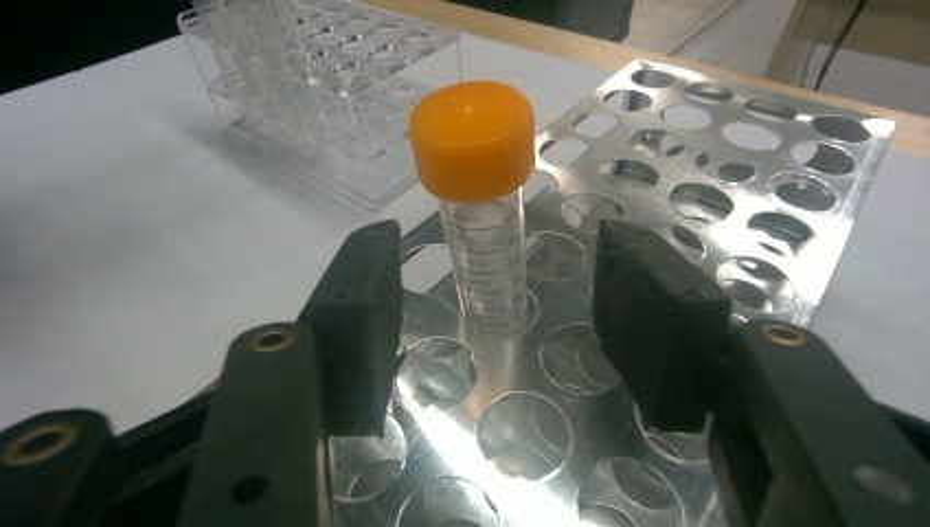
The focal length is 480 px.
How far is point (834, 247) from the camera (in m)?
0.13
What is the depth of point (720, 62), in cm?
192.0
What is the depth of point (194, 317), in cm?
21.8
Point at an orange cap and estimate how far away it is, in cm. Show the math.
Location: (472, 128)
Edges: (413, 141), (531, 141)
Size in pixels = 531 - 413 = 118 px
Physical size ≈ 1.9 cm
Depth = focal length × physical size / size in pixels = 480 × 1.9 / 118 = 7.7 cm
